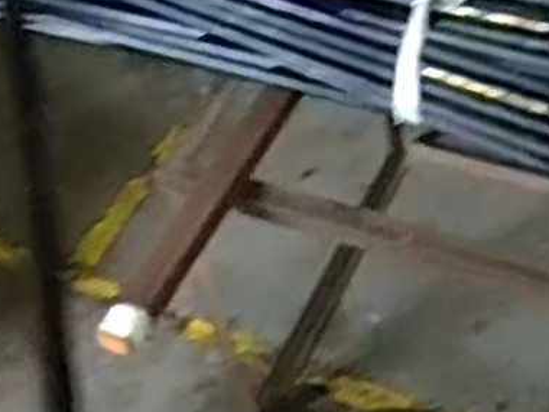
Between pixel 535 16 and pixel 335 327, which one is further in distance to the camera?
pixel 335 327

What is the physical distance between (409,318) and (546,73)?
2.152ft

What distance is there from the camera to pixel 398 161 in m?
1.683

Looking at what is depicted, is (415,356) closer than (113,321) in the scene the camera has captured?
No

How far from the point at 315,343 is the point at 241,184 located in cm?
55.6

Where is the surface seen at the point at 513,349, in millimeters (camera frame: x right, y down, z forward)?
(313, 187, 1466)

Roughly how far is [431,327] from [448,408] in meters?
0.150

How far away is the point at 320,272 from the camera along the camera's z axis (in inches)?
59.93

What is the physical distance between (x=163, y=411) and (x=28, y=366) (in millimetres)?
202

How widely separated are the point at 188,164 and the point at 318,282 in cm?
43.5

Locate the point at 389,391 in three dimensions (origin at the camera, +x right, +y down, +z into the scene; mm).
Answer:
(149, 239, 1467)

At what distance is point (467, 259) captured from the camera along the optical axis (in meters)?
1.017

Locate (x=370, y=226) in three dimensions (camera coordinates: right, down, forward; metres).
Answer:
(0.091, 0.019, 1.063)

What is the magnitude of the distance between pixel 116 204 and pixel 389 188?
15.93 inches

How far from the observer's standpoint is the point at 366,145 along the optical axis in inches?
65.02

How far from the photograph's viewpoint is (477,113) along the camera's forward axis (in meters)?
0.998

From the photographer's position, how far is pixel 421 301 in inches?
61.71

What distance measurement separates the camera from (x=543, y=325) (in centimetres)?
146.4

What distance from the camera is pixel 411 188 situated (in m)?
1.692

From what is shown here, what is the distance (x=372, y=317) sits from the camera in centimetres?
157.2
